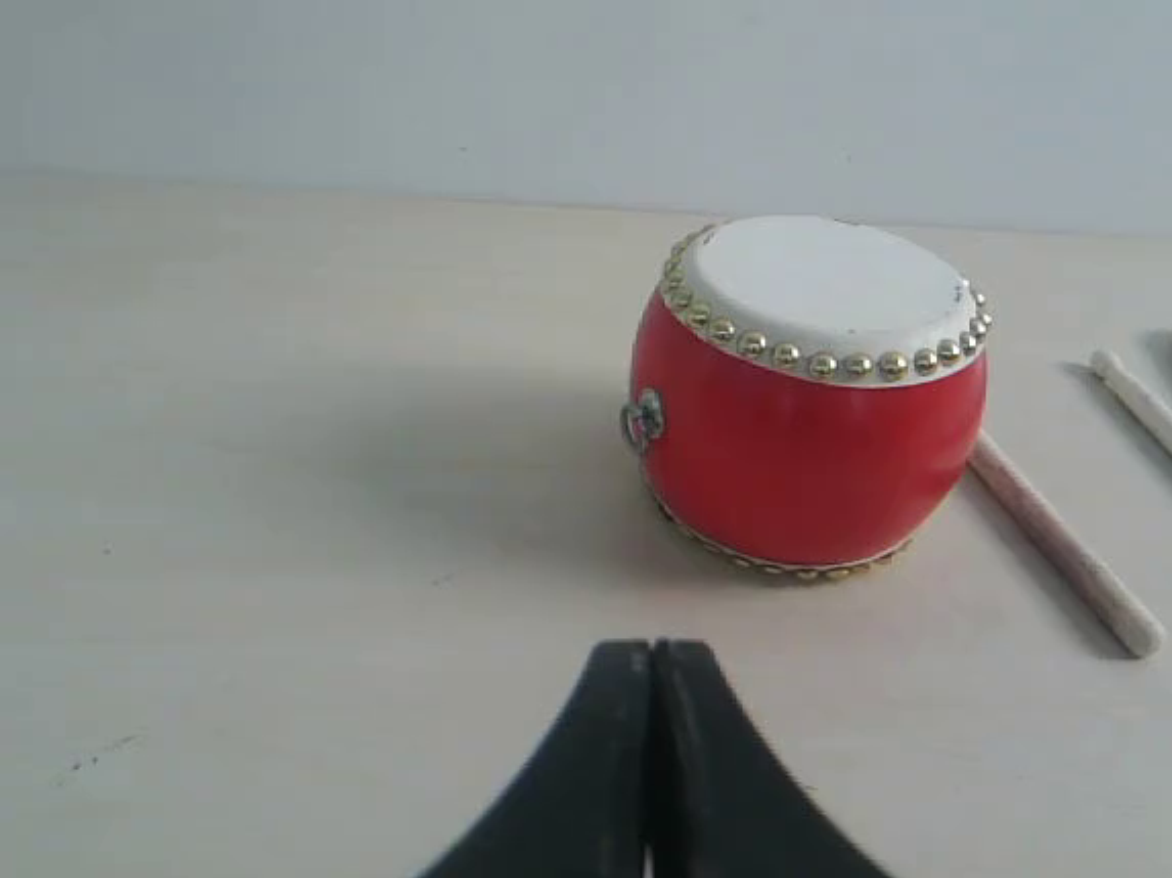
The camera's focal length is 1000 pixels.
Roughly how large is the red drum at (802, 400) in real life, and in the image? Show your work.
Physical span: about 14.6 cm
Opposite edges: (761, 567), (847, 224)
Apparent span = sqrt((847 - 761)^2 + (567 - 224)^2) = 354 px
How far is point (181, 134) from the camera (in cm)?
63.6
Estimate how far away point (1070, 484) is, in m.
0.48
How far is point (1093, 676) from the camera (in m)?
0.38
